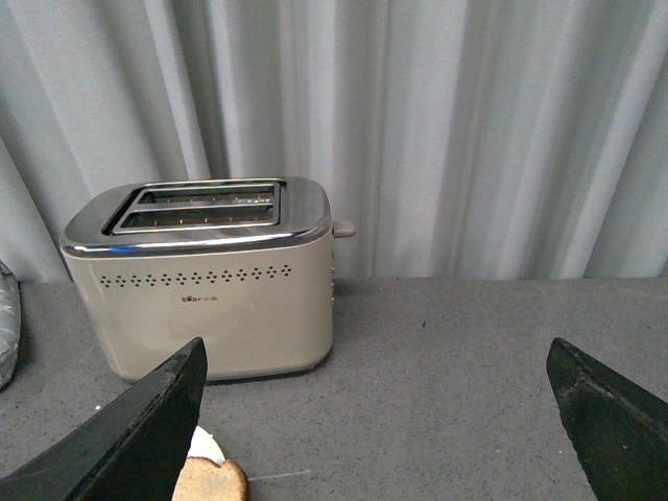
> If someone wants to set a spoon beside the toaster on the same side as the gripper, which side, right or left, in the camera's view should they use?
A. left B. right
B. right
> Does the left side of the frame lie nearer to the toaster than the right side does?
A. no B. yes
B. yes
